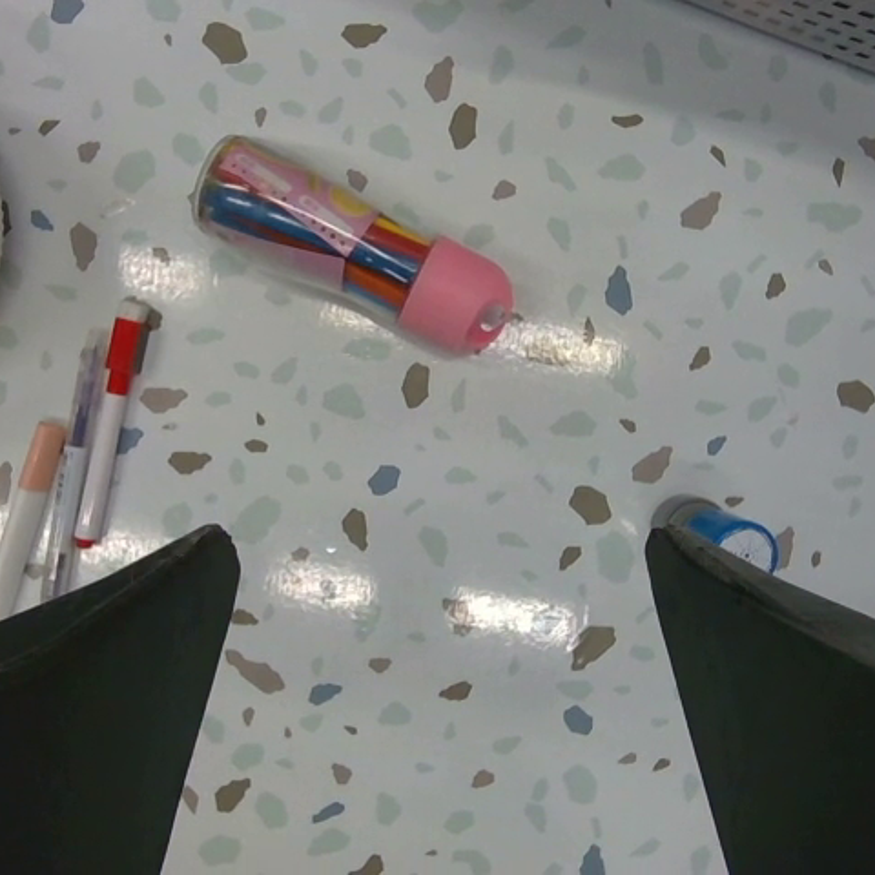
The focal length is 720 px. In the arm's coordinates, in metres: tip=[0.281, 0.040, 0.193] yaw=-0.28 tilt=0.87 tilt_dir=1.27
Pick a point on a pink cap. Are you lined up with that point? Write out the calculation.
Pink cap: at (458, 308)
Where the gripper would land if it went straight down: (433, 485)
Gap right in the picture ≈ 0.009 m
Gap up in the picture ≈ 0.073 m
Picture right, in the arm's axes = (cos(yaw), sin(yaw)) = (cos(-0.28), sin(-0.28)) = (0.961, -0.276)
Picture up, in the arm's axes = (-sin(yaw), cos(yaw)) = (0.276, 0.961)
Move = gap right · picture right + gap up · picture up = 0.009 · (0.961, -0.276) + 0.073 · (0.276, 0.961) = (0.029, 0.068) m
New position = tip + move = (0.281, 0.040) + (0.029, 0.068) = (0.310, 0.108) m
Length of the move = √(0.029² + 0.068²) = 0.074 m
Lined up (within 0.02 m)? 0.074 ≥ 0.02, so no
